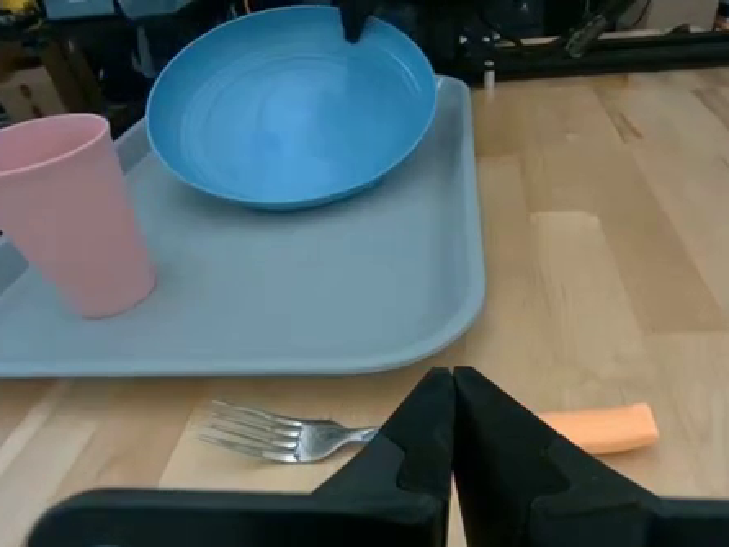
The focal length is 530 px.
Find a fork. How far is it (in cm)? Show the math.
Position in the image: (252, 431)
Opposite edges: (284, 460), (291, 418)
Size in pixels = √((291 − 284)² + (460 − 418)²) = 43 px
Physical size ≈ 2.0 cm
Distance = focal length × physical size / size in pixels = 530 × 2.0 / 43 = 24.7 cm
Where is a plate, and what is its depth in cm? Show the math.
Position in the image: (291, 111)
Opposite edges: (147, 107), (433, 107)
Size in pixels = 433 − 147 = 286 px
Physical size ≈ 23.9 cm
Distance = focal length × physical size / size in pixels = 530 × 23.9 / 286 = 44.3 cm
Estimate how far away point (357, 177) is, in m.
0.44
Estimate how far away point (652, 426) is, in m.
0.22
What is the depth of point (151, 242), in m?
0.41
